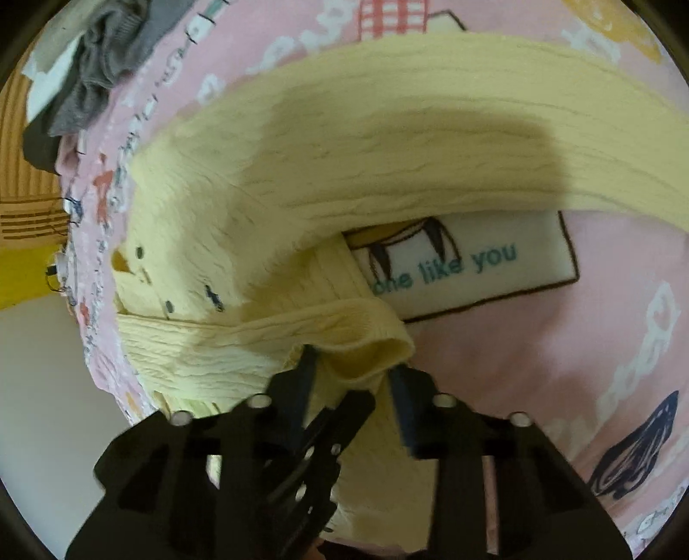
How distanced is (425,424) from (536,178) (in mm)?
120

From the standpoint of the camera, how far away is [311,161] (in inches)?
5.52

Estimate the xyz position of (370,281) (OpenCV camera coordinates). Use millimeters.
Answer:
(14, -3, 152)

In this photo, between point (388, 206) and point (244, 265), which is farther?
point (244, 265)

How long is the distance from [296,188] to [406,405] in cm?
12.7

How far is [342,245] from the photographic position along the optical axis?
151 mm

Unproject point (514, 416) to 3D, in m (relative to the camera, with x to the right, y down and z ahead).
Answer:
(0.056, 0.043, 0.066)

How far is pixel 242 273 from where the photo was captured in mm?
177

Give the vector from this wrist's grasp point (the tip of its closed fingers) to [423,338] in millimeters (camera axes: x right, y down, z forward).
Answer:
(44, -6, 17)

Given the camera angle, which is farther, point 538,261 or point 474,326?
point 474,326

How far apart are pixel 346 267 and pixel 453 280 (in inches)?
2.40

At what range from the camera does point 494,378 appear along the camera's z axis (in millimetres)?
133

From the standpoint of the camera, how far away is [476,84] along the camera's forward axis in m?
0.092

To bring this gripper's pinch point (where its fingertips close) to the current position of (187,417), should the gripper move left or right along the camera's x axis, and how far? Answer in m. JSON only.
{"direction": "left", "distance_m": 0.052}

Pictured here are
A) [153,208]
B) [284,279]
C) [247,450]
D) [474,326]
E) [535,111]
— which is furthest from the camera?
[153,208]

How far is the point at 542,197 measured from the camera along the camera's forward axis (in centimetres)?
9.8

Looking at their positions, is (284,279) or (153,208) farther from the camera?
(153,208)

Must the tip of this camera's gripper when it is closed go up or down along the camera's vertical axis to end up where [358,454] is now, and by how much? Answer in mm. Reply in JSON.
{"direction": "down", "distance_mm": 93}

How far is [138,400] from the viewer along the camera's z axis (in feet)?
1.625

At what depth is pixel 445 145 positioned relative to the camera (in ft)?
0.361

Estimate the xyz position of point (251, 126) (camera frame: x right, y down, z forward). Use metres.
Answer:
(-0.066, -0.112, 0.152)

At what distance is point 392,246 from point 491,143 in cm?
7.8

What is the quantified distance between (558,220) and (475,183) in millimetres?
51

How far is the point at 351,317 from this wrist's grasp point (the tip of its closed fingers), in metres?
0.022

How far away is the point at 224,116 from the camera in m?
0.158

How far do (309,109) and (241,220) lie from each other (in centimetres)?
8.7

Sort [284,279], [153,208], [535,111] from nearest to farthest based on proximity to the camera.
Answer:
[535,111] → [284,279] → [153,208]
